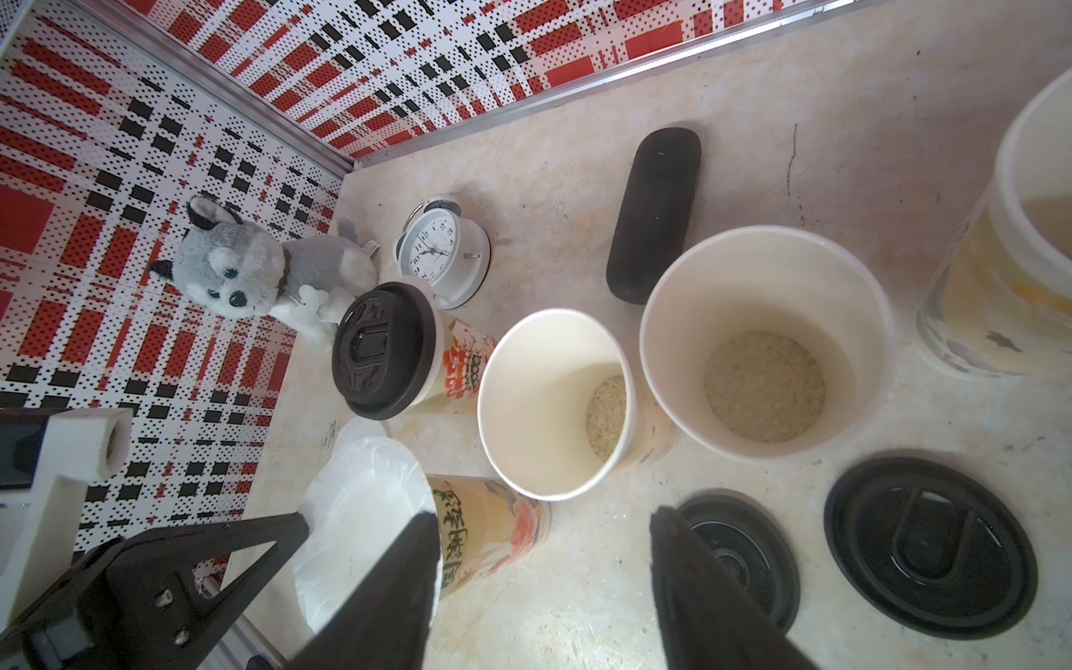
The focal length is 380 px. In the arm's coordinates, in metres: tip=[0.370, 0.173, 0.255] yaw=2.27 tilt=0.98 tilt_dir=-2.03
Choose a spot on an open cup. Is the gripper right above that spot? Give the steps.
Open cup: pixel (551, 407)
Where the gripper would land: (699, 515)
Error right in the picture ~ -0.072 m
Error up in the picture ~ 0.065 m
Picture right, in the arm's axes = (cos(yaw), sin(yaw)) = (cos(2.27), sin(2.27)) = (-0.644, 0.765)
Picture up, in the arm's axes = (-sin(yaw), cos(yaw)) = (-0.765, -0.644)
Move = error right * picture right + error up * picture up = -0.072 * (-0.644, 0.765) + 0.065 * (-0.765, -0.644) = (-0.003, -0.097) m
Target = tip + move = (0.370, 0.173) + (-0.003, -0.097) = (0.367, 0.076) m
Distance to move = sqrt((-0.003)**2 + (-0.097)**2) = 0.097 m
Lined up (within 0.02 m)? 0.097 >= 0.02, so no
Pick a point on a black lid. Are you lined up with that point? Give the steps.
Black lid: pixel (381, 348)
Where the gripper would land: (699, 515)
Error right in the picture ~ -0.160 m
Error up in the picture ~ 0.097 m
Picture right, in the arm's axes = (cos(yaw), sin(yaw)) = (cos(2.27), sin(2.27)) = (-0.644, 0.765)
Picture up, in the arm's axes = (-sin(yaw), cos(yaw)) = (-0.765, -0.644)
Move = error right * picture right + error up * picture up = -0.160 * (-0.644, 0.765) + 0.097 * (-0.765, -0.644) = (0.029, -0.185) m
Target = tip + move = (0.370, 0.173) + (0.029, -0.185) = (0.399, -0.012) m
Distance to move = sqrt(0.029**2 + (-0.185)**2) = 0.187 m
Lined up (within 0.02 m)? 0.187 >= 0.02, so no
